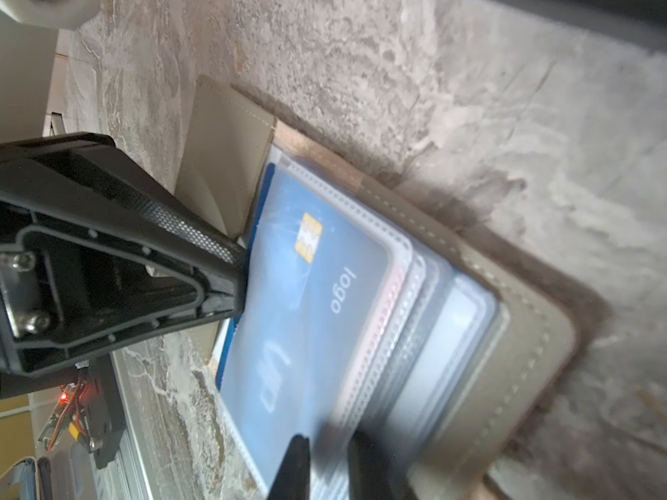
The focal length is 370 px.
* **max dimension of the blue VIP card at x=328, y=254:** 0.091 metres
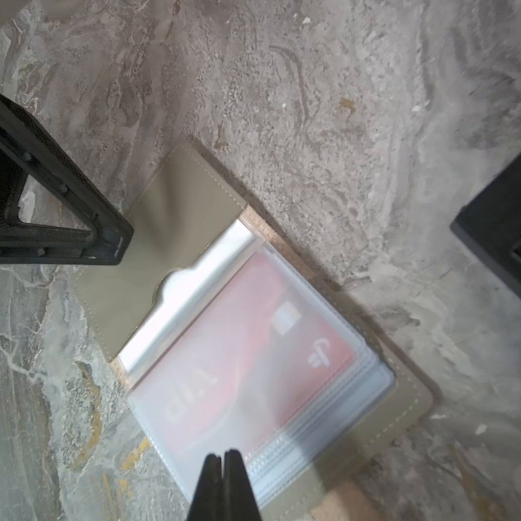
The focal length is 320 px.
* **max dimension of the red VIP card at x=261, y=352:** 0.086 metres
